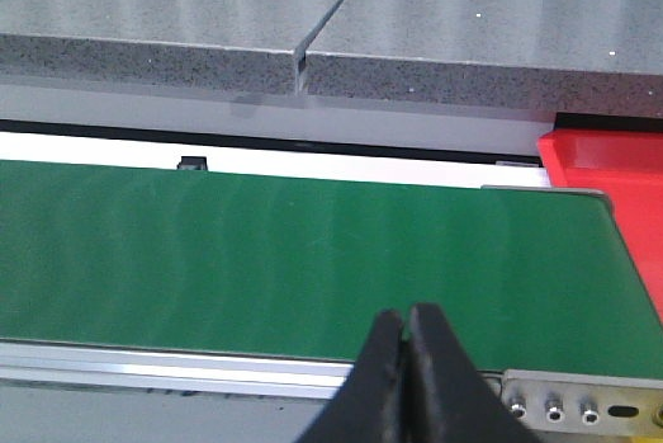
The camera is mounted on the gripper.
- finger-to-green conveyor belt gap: 0.216 metres.
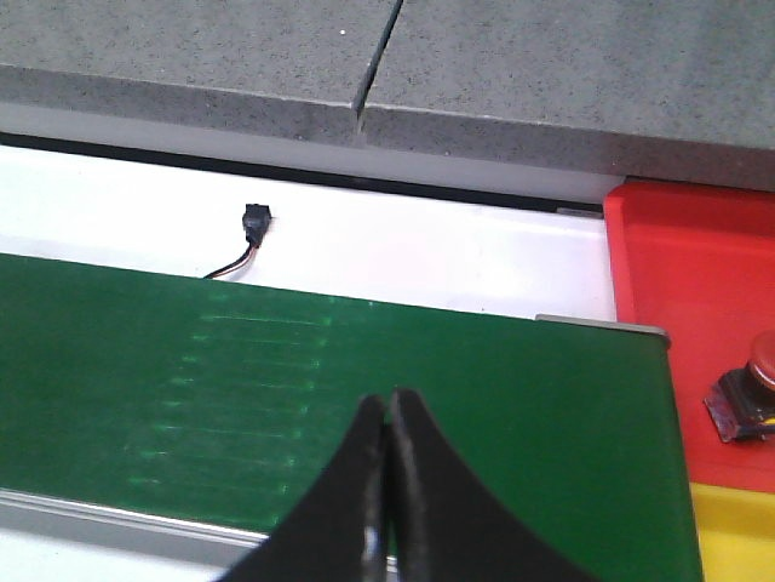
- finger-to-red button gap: 0.311 metres.
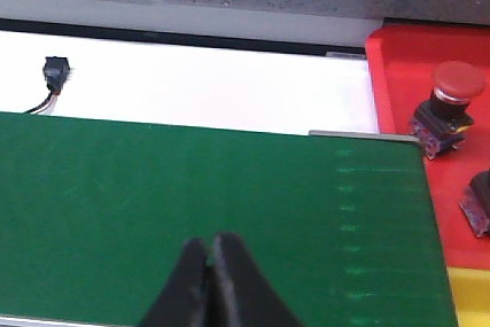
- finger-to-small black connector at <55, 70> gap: 0.436 metres.
